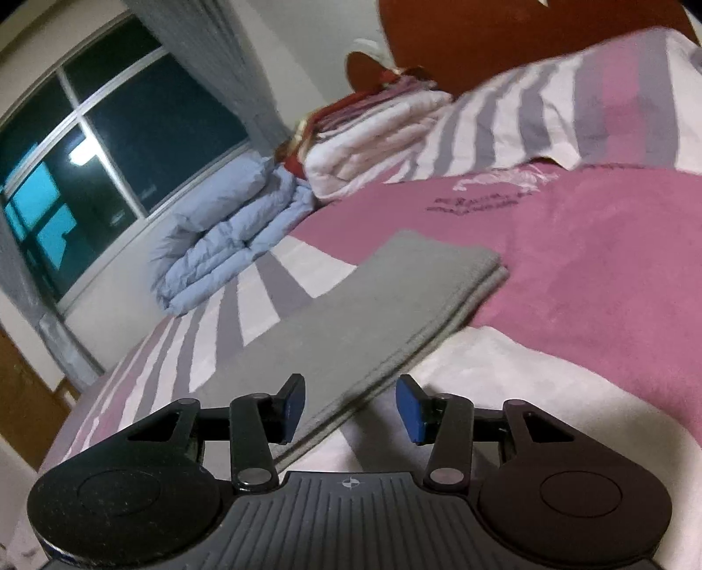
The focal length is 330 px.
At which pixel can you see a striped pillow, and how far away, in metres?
(570, 114), 0.273 metres

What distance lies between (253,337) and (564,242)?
335 mm

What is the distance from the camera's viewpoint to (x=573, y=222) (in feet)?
0.688

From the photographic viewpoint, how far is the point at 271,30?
1359 mm

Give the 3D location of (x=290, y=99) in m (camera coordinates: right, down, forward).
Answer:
(-0.340, -1.152, 1.559)

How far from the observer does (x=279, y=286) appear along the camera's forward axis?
486 mm

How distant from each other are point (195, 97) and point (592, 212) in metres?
1.947

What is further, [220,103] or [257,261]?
[220,103]

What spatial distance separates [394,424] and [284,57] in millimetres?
2021

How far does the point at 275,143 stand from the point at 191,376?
1.464 metres

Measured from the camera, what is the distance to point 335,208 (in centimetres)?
73.5

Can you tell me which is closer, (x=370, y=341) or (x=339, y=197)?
(x=370, y=341)

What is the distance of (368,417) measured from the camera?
0.178m

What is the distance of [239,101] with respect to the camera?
4.563ft

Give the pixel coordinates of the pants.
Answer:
(372, 307)

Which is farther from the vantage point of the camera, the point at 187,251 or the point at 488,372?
the point at 187,251

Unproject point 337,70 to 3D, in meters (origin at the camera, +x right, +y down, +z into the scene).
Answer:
(-0.066, -1.109, 1.264)

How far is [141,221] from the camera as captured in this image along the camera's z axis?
145.5 centimetres

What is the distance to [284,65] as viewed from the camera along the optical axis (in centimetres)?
148.5
